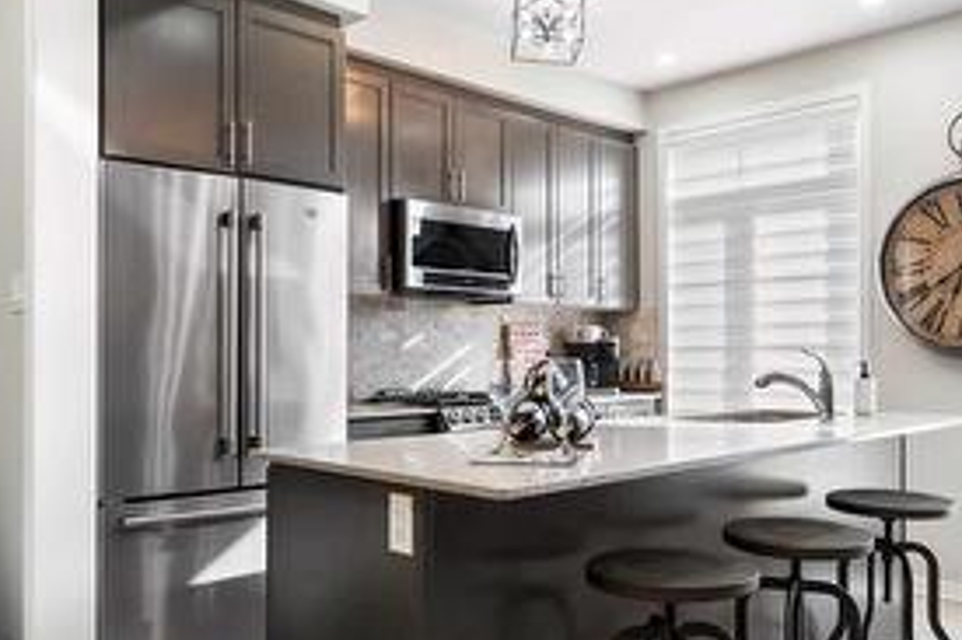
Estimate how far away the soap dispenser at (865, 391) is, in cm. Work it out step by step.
Edge pixels: (865, 359), (865, 416)
Physical span ≈ 22.4 cm
Span in the image = 416 - 359 = 57 px
Focal length ≈ 880 px
Distance = focal length · physical span / span in the image = 880 · 22.4 / 57 = 345.8 cm
